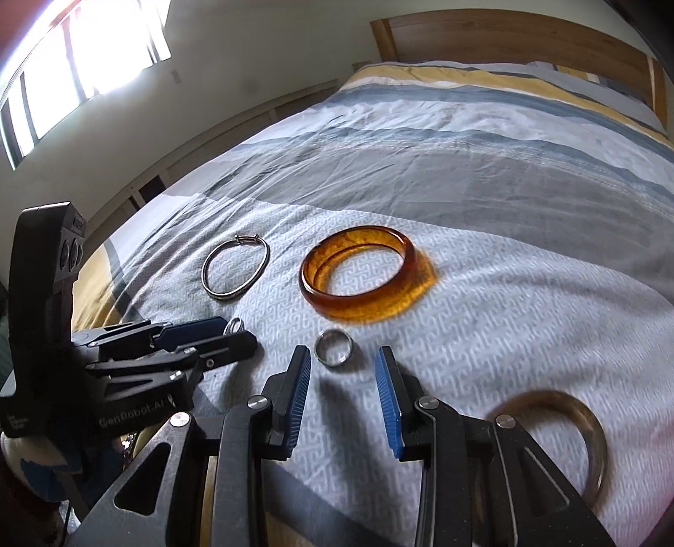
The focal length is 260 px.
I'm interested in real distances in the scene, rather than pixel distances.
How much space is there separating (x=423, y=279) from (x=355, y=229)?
0.211ft

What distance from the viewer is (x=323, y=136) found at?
1.379ft

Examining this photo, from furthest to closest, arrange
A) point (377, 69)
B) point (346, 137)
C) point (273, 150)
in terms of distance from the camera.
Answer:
point (377, 69) → point (273, 150) → point (346, 137)

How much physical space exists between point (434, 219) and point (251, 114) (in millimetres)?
1490

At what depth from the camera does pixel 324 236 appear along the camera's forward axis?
0.202 meters

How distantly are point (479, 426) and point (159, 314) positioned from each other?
25.0 cm

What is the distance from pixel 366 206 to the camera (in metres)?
0.214

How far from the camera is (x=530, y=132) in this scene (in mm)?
275

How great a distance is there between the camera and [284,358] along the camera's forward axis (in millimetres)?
137

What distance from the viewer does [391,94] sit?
72.0 centimetres

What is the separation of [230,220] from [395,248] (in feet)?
0.648

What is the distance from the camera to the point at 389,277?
154 millimetres

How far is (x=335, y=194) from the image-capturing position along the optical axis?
0.800ft

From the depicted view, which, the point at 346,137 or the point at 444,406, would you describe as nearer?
the point at 444,406

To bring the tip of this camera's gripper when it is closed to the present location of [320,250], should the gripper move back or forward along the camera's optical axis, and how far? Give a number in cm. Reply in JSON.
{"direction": "forward", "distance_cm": 5.0}

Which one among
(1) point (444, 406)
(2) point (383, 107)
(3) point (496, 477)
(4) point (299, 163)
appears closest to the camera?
(3) point (496, 477)

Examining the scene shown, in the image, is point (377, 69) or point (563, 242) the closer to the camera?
point (563, 242)

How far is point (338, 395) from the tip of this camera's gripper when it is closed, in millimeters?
21

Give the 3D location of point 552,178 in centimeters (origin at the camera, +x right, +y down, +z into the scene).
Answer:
(21.2, -11.1, 18.2)

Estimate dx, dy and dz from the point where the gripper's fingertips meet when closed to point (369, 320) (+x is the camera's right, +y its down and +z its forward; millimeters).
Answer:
(13, -18, 9)

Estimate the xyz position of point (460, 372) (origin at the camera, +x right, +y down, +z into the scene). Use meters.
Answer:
(0.053, 0.039, 0.104)

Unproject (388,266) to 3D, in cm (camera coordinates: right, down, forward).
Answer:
(2.8, -1.3, 16.0)

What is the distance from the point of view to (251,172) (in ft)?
1.257

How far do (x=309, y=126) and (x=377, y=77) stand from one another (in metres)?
0.684

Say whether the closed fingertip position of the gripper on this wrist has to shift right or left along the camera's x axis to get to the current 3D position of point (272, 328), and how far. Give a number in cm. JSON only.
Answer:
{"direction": "left", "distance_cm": 4.4}

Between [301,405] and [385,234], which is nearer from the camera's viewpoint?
[301,405]

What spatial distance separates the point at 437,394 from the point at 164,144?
54.97 inches
